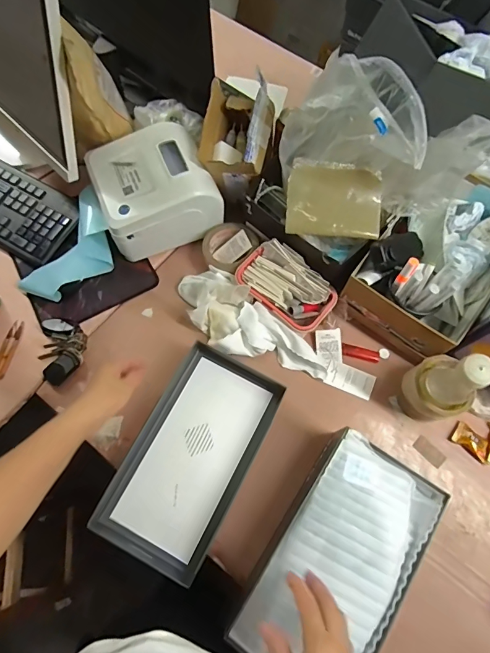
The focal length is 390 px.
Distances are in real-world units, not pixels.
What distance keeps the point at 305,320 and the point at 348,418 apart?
17.8 centimetres

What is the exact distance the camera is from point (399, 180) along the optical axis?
60.9 centimetres

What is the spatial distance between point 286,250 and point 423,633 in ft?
1.933

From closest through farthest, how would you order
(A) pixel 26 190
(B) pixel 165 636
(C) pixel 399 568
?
1. (B) pixel 165 636
2. (C) pixel 399 568
3. (A) pixel 26 190

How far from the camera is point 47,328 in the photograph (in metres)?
0.658

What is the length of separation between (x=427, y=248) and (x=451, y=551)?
18.26 inches

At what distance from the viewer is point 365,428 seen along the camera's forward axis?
0.629 metres

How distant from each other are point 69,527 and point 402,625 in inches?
37.64

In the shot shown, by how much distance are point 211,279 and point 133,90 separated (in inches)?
19.79

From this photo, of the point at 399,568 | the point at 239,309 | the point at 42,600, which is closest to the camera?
the point at 399,568

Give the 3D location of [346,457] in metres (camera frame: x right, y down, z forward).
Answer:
(0.136, 0.177, 0.518)

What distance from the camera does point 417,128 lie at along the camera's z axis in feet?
1.620

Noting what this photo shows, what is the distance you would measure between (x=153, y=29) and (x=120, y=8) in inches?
2.34

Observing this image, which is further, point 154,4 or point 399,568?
point 154,4

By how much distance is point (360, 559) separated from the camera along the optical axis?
0.486 m

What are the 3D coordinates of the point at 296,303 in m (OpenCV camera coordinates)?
(0.087, -0.039, 0.654)

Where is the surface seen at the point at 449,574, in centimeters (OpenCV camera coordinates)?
(29.3, 35.6, 55.2)

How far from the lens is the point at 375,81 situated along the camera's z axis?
52.6 cm

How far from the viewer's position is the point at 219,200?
2.185 feet

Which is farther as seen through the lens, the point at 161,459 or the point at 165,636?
the point at 161,459

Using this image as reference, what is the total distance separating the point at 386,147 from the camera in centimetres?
52.7

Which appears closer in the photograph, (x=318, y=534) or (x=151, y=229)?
(x=318, y=534)

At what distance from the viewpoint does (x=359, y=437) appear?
0.523 metres
